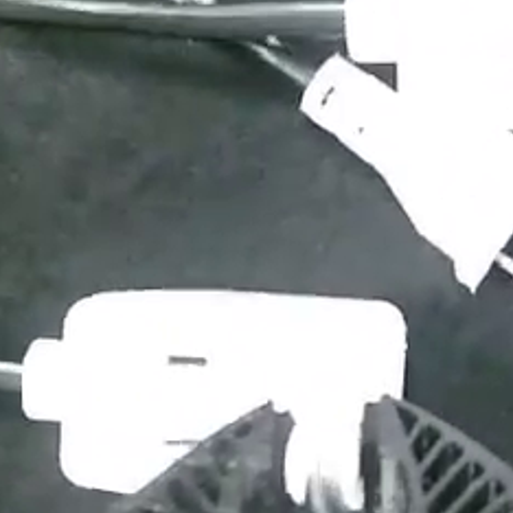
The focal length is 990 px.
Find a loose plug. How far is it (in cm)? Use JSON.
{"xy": [452, 187], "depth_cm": 14.6}
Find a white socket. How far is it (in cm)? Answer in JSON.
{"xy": [215, 386], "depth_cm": 13.3}
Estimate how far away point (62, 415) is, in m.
0.137
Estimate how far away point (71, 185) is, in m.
0.157
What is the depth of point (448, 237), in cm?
14.9
